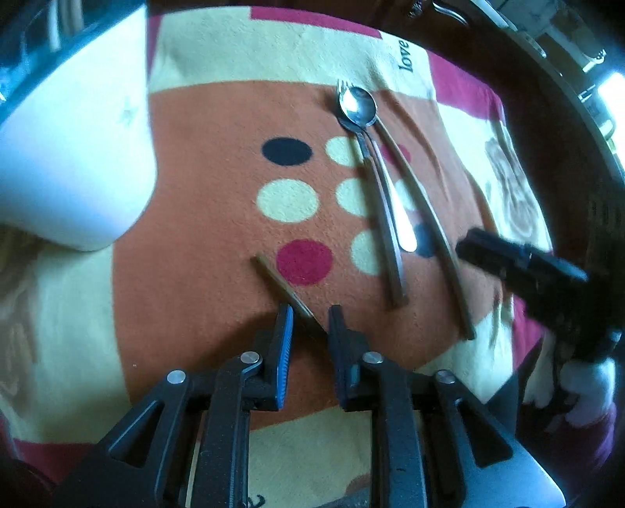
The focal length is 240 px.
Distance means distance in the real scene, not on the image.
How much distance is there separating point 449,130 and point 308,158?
0.730 feet

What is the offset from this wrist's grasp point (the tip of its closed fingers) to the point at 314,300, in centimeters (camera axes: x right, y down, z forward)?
(0.4, -0.9, 0.9)

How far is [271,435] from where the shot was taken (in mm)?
109

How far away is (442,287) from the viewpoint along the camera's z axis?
170mm

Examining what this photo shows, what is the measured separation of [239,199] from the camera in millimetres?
145

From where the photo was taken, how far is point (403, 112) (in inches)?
8.67

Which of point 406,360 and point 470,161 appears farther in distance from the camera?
point 470,161

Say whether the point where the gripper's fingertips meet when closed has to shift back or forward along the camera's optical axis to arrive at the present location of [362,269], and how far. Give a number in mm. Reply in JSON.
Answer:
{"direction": "forward", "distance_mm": 24}

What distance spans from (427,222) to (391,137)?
0.088 m

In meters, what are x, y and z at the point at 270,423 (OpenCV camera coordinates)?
(-0.022, 0.095, 0.111)

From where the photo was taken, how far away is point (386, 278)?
15.8cm

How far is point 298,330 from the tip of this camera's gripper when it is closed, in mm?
10

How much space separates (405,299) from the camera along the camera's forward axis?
0.157 metres

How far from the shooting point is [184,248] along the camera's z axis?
127mm

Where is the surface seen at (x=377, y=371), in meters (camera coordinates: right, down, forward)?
(0.023, 0.038, 0.071)

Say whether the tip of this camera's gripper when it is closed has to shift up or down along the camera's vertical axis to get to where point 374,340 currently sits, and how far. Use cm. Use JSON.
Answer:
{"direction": "down", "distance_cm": 1.9}

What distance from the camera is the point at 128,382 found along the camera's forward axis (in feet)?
0.309

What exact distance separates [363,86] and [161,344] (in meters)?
0.296

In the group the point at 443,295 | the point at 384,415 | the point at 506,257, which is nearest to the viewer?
the point at 384,415

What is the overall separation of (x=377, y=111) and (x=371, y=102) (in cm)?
2.0

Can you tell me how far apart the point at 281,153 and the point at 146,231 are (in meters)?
0.107

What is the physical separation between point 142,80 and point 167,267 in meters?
0.102

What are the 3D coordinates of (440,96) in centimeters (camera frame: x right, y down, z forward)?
(18.7, -22.5, 24.7)

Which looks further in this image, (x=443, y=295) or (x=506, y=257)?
(x=443, y=295)

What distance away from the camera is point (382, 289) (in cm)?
15.4

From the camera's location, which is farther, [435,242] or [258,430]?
[435,242]

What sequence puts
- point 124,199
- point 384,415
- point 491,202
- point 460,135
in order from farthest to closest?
1. point 460,135
2. point 491,202
3. point 124,199
4. point 384,415
